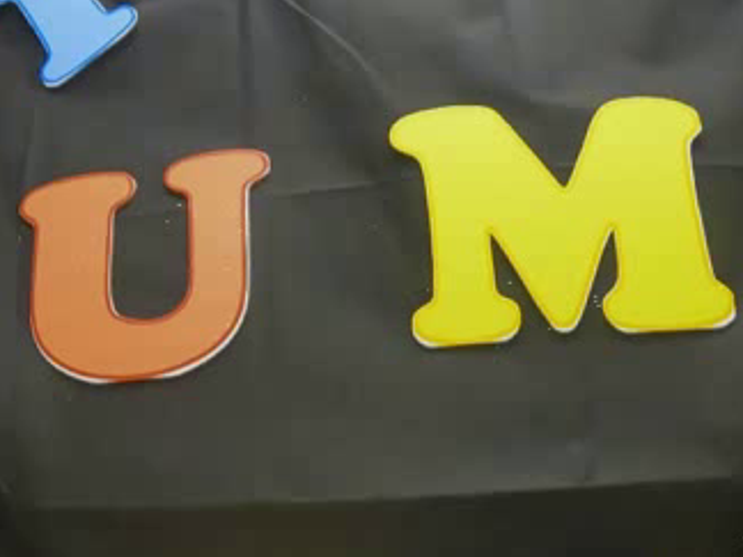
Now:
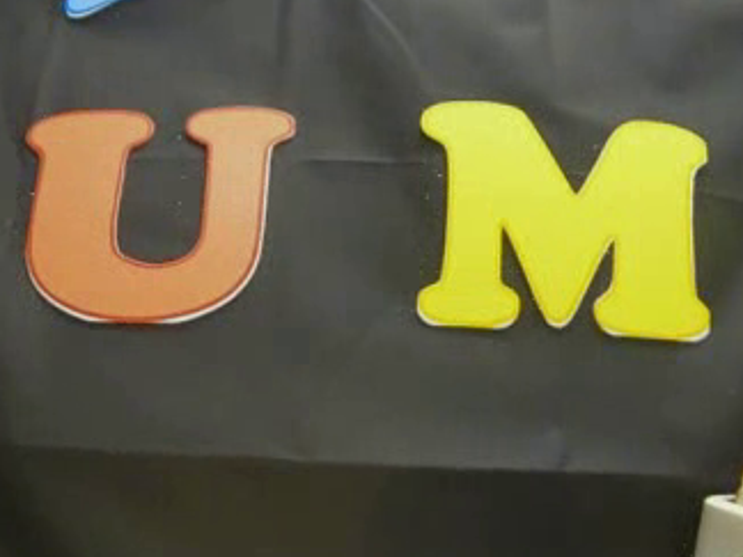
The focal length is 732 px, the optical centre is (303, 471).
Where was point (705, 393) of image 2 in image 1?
[740, 382]
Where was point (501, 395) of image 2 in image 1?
[514, 411]
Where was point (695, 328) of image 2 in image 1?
[719, 313]
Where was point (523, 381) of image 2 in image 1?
[537, 394]
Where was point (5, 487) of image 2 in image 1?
[38, 548]
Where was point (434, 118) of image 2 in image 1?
[403, 131]
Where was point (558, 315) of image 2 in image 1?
[564, 318]
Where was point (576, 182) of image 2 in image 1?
[562, 174]
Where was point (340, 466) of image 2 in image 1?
[354, 503]
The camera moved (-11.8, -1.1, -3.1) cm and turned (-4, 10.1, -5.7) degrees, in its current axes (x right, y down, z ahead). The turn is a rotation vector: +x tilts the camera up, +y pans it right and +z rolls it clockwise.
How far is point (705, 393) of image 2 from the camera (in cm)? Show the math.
Same point in image 1: (740, 382)
Lens distortion: too large to triangulate
Depth by eye ≈ 73.4 cm
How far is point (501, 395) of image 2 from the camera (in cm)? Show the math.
Same point in image 1: (514, 411)
Lens distortion: too large to triangulate
Depth by eye ≈ 75.3 cm
